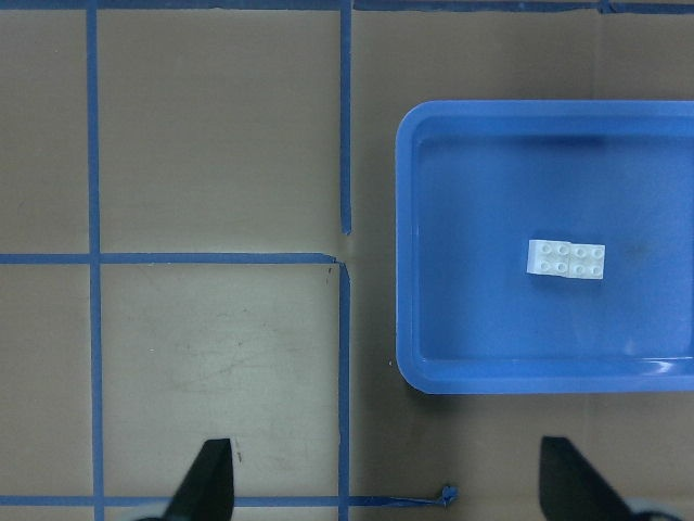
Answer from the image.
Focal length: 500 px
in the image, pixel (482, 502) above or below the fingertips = Below.
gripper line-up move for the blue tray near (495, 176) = 12.4 cm to the right, 10.3 cm up.
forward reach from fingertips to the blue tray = 33.7 cm.
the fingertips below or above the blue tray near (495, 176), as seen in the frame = Below.
